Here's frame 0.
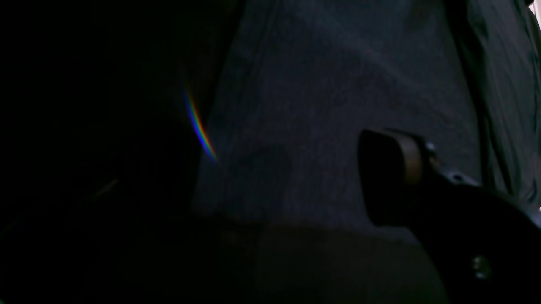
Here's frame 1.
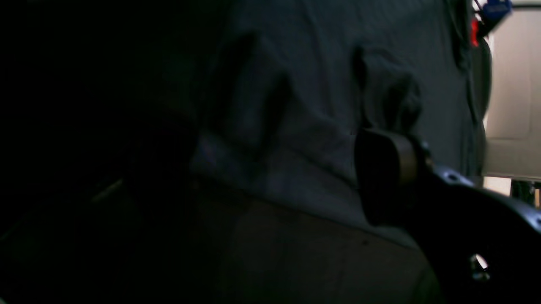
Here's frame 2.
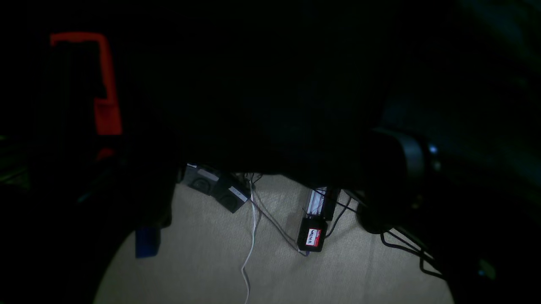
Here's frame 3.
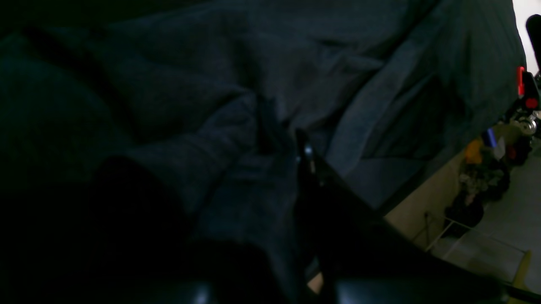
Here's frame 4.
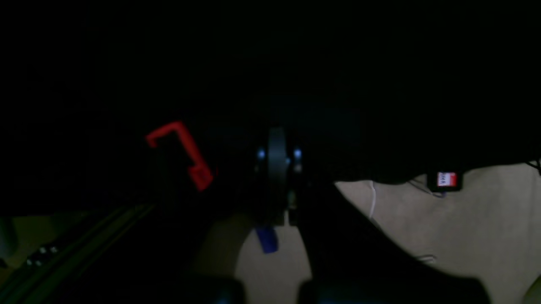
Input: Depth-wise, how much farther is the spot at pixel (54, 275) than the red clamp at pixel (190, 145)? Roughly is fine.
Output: Roughly 18 cm farther from the camera.
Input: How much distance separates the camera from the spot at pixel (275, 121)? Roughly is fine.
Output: 15 cm, roughly.
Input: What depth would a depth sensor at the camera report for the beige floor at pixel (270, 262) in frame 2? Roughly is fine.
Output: 104 cm from the camera.
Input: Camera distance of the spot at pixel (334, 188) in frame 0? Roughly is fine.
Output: Roughly 15 cm from the viewpoint.
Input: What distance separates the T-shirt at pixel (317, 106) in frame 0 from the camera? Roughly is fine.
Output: 14 cm, roughly.
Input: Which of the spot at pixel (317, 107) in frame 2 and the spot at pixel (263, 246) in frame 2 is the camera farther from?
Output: the spot at pixel (263, 246) in frame 2
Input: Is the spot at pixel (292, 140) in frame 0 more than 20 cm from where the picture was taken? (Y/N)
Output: N
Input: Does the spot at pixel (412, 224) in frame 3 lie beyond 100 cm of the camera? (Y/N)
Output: Y
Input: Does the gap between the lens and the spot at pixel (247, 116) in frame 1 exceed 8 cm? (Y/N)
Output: Y
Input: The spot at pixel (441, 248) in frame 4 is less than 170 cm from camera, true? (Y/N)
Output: Y
